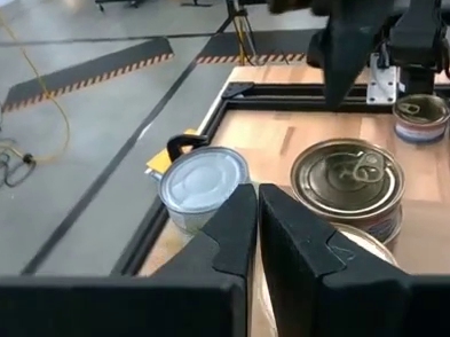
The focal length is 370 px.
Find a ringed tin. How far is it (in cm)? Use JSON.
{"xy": [348, 180], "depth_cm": 28.4}
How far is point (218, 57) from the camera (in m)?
2.919
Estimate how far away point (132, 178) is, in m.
2.004
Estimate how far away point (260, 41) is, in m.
2.953
